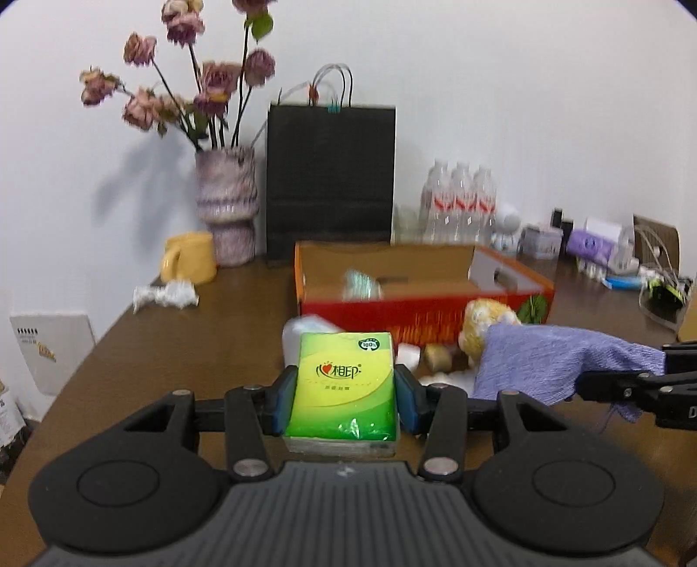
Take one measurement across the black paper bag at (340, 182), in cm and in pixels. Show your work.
Real span ~ 25.4 cm
Endpoints: (265, 182), (393, 183)
Span in the image = sqrt((393 - 265)**2 + (183 - 182)**2) = 128 px
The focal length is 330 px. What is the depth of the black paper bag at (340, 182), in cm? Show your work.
Distance from the camera = focal length * real span / span in the image = 330 * 25.4 / 128 = 65.5 cm
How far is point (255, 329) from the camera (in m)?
0.412
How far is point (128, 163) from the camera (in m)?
0.614
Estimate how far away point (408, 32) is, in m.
0.599
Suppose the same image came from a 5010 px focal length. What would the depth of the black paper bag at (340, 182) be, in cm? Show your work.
Distance from the camera = focal length * real span / span in the image = 5010 * 25.4 / 128 = 994.2 cm
